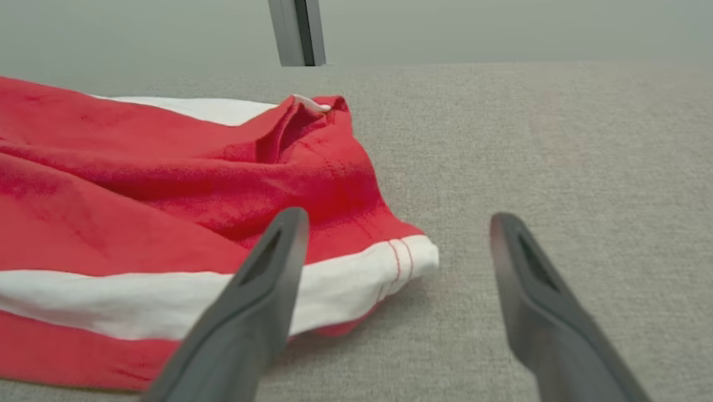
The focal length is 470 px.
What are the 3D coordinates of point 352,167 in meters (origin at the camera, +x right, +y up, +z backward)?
(-0.002, 0.015, -0.211)

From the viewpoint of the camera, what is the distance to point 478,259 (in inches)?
8.11

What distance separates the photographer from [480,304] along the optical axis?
188 mm

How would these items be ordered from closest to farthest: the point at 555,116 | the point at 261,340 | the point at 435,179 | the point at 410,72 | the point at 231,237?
the point at 261,340
the point at 231,237
the point at 435,179
the point at 555,116
the point at 410,72

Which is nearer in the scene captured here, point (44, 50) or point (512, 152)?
point (512, 152)

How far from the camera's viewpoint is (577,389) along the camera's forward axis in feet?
0.216

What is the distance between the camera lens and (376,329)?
184 millimetres

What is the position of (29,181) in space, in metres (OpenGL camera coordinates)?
(-0.153, 0.009, -0.232)

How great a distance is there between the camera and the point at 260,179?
209 mm

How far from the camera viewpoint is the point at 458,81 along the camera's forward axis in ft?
1.216

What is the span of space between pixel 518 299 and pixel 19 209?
0.234m

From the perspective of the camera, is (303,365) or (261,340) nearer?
(261,340)

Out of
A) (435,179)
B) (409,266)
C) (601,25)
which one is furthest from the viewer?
(601,25)

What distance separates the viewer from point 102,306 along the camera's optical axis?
177 mm

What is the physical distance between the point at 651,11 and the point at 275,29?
0.551m

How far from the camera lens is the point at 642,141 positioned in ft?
0.893

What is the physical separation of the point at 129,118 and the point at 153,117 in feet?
0.052

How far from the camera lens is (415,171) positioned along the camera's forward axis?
0.262 meters

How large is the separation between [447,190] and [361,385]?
11.6 centimetres

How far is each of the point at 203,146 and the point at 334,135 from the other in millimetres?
76

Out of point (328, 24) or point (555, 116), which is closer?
point (555, 116)

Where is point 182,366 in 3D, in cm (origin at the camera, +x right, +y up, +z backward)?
(-2.5, -2.4, -7.1)

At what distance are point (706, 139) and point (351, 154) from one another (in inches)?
9.03
